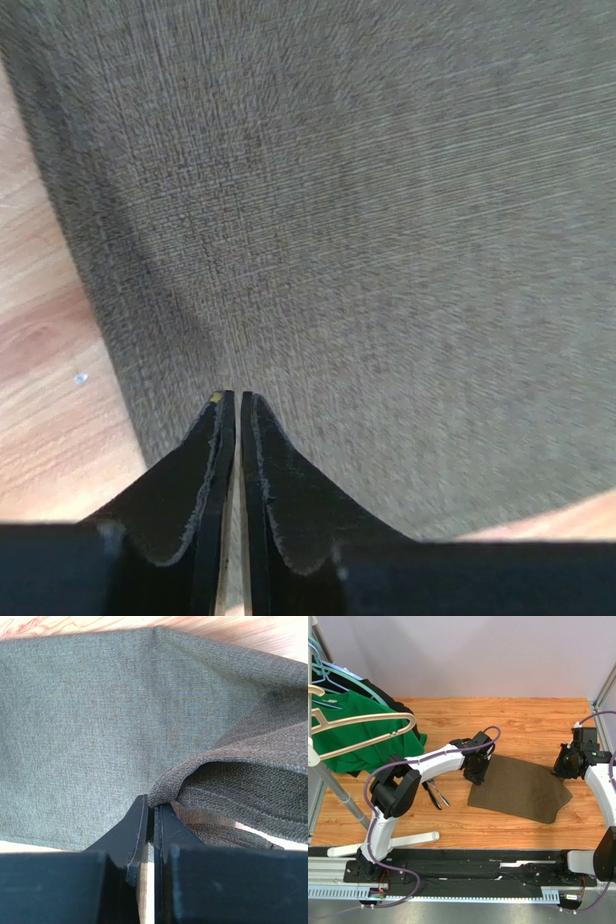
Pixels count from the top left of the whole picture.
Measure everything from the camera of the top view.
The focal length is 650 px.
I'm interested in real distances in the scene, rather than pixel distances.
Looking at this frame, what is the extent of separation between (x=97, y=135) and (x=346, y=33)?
0.181ft

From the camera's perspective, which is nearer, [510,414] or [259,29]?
[259,29]

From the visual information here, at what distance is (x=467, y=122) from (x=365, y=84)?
2.6cm

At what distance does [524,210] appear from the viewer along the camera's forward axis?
0.553ft

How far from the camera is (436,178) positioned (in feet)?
0.516

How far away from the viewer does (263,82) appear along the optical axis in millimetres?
136

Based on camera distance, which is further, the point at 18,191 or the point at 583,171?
the point at 583,171

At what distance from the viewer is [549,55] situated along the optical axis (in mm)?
151

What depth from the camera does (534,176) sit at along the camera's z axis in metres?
0.165

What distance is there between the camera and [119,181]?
136 mm

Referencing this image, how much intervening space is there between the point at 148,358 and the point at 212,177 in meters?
0.047

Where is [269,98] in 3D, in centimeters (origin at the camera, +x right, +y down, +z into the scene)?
(-0.8, -4.4, 13.8)

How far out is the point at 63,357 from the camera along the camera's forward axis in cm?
15.2

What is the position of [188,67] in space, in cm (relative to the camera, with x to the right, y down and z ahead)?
(-2.4, -4.8, 13.0)

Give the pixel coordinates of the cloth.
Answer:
(494,186)

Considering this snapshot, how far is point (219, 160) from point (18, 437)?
3.41 inches

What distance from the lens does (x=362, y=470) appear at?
0.193 meters

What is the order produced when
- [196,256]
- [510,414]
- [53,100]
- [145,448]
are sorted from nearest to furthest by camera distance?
[53,100] → [196,256] → [145,448] → [510,414]
